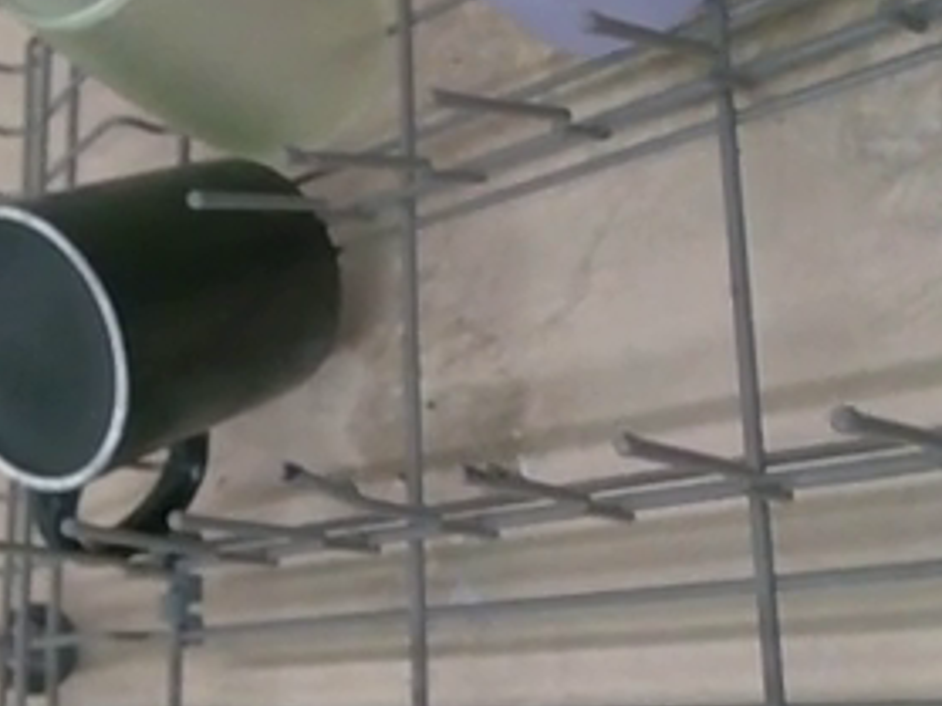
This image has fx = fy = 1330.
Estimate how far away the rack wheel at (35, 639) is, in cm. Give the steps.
Actual span ≈ 3.5 cm
Endpoints: (35, 606), (35, 694)
Span in pixels = 694 − 606 = 88 px
Distance = focal length × actual span / span in pixels = 1330 × 3.5 / 88 = 52.9 cm
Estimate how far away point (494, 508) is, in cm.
40.1
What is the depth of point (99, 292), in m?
0.338
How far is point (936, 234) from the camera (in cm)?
33.0
